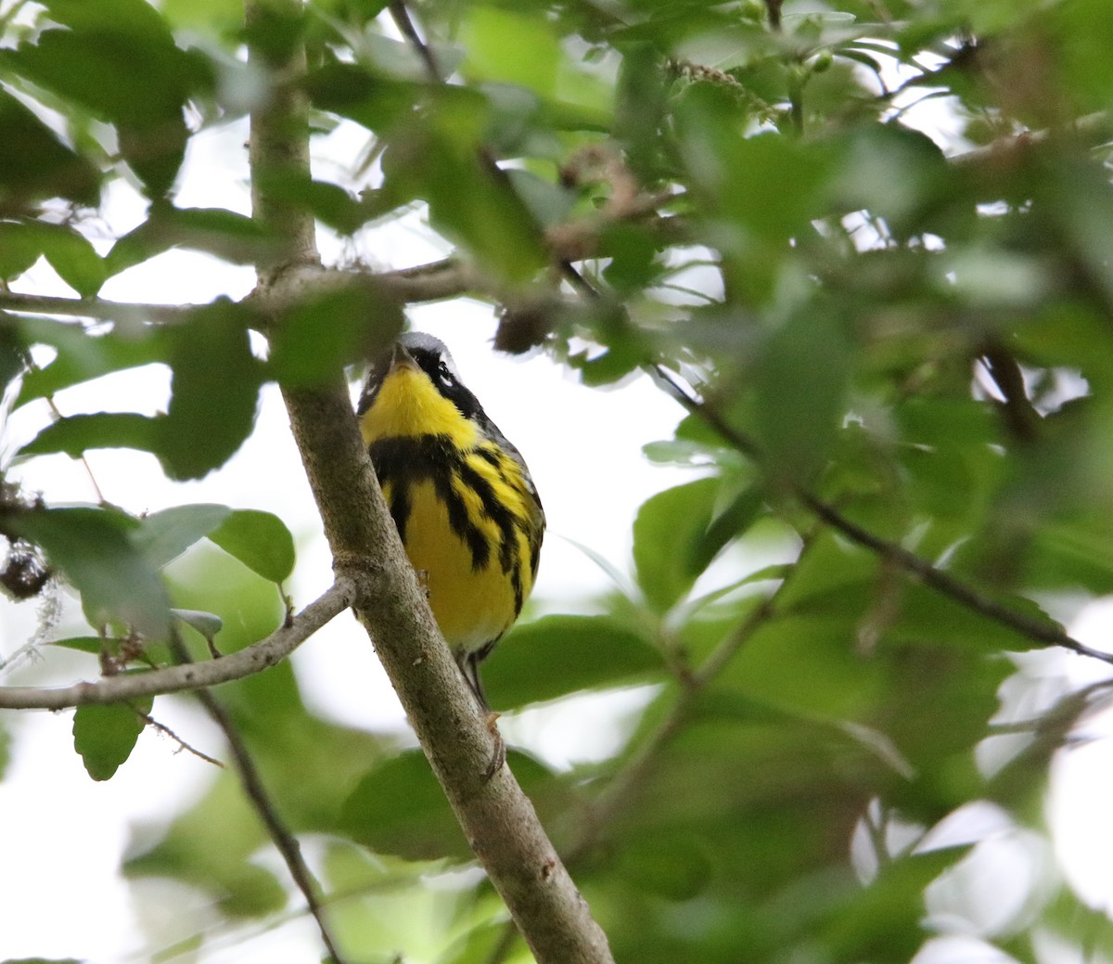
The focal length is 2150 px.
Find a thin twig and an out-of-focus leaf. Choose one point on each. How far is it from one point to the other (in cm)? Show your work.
Thin twig: at (666, 730), depth: about 53.5 cm
Out-of-focus leaf: at (417, 808), depth: about 53.5 cm
Difference in the image plane: about 6.5 cm
Depth difference = 53.5 - 53.5 = 0.0 cm
Distance = sqrt(difference in the image plane^2 + depth difference^2) = sqrt(6.5^2 + 0.0^2) = 6.5 cm
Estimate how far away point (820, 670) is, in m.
0.571
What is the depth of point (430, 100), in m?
0.314
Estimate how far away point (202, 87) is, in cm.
31.6
